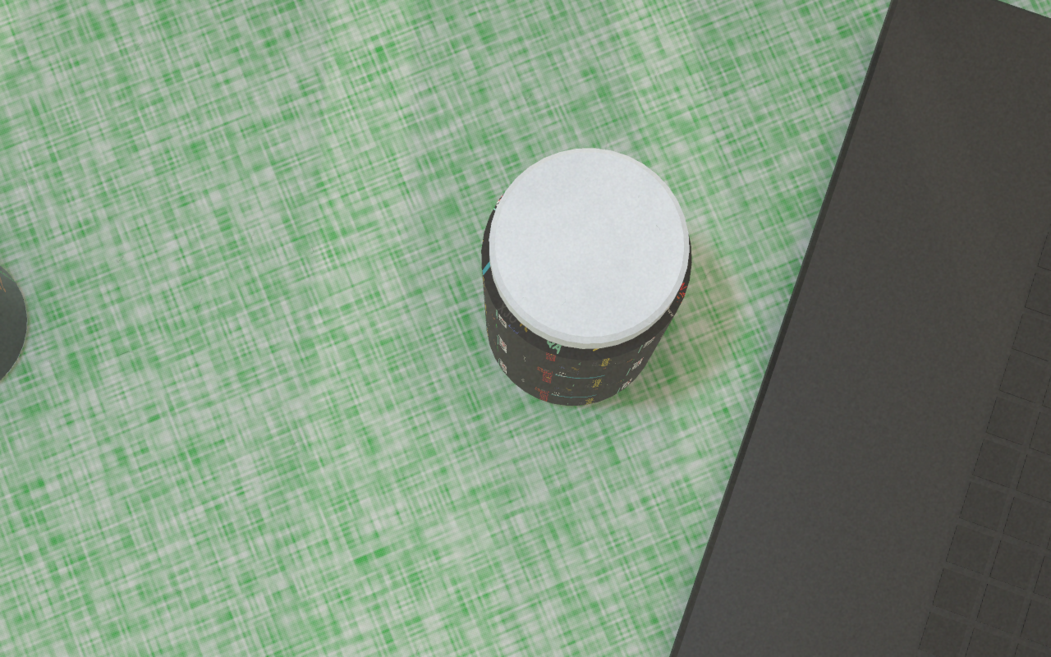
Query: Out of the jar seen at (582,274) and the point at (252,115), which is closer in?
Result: jar seen at (582,274)
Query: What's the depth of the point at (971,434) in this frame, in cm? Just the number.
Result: 66.3
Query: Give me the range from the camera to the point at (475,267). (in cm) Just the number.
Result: 68.6
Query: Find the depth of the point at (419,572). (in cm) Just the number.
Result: 66.3
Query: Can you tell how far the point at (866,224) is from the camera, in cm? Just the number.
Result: 67.9
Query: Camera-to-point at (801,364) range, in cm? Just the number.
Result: 66.8
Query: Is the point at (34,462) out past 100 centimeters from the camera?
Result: nope
